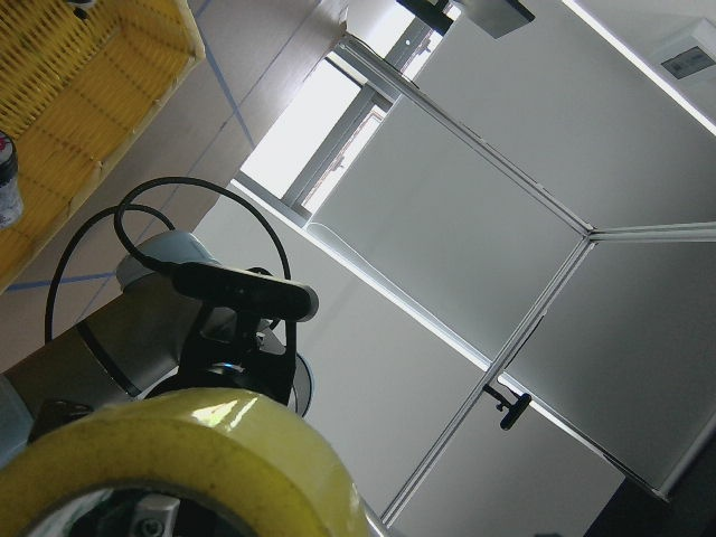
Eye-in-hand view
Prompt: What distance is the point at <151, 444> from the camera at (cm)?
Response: Roughly 14.1 cm from the viewpoint.

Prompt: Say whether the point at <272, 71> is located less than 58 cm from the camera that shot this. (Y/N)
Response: N.

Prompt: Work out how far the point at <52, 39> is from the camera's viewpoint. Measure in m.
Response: It's 0.408 m away.

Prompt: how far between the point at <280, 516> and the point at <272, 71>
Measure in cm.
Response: Estimated: 100.5 cm.

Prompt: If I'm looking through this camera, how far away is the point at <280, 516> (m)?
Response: The camera is 0.136 m from the point at <280, 516>.

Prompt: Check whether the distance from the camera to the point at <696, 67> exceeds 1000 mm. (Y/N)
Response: Y.

